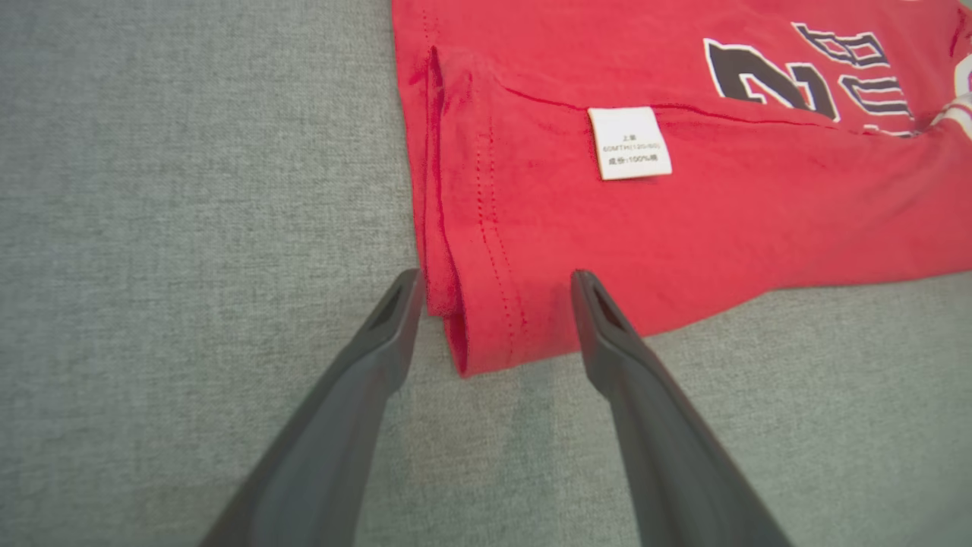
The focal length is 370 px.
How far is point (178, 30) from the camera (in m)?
0.124
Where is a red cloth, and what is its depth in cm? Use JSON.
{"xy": [805, 200], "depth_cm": 15.5}
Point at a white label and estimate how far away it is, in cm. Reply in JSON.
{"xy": [632, 150], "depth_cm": 14.0}
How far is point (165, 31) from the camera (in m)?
0.123
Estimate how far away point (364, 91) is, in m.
0.132
